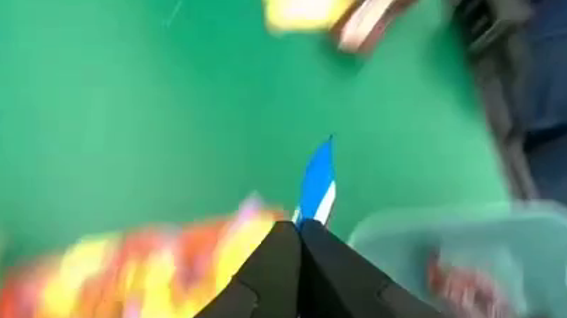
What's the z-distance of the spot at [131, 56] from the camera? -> about 13.2 in
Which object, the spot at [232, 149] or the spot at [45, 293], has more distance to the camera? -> the spot at [232, 149]
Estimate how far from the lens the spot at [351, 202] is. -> about 12.8 in
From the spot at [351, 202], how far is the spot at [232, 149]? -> about 3.6 in
